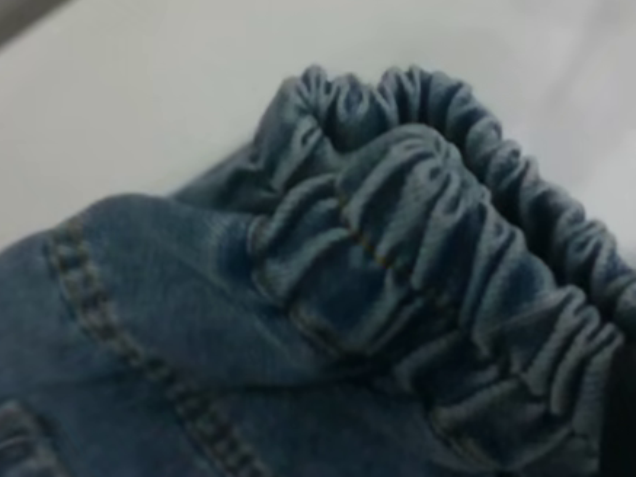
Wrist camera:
Query: Depth of the spot at pixel <251, 89> from the viewer? Reply in plain English.
Result: Judging by eye, the spot at pixel <251, 89> is 450 millimetres from the camera.
Query: Estimate the real-world distance between the spot at pixel <363, 51> and the spot at pixel <611, 121>. Reply in plain English.
Result: The spot at pixel <363, 51> and the spot at pixel <611, 121> are 136 millimetres apart.
Query: What's the distance from my viewpoint to the spot at pixel <133, 89>? Reply in plain English.
Result: The distance from the camera to the spot at pixel <133, 89> is 443 millimetres.
Query: What distance is the spot at pixel <146, 32> from the camera at? Reply in plain English.
Result: Seen from the camera, the spot at pixel <146, 32> lies at a depth of 456 millimetres.
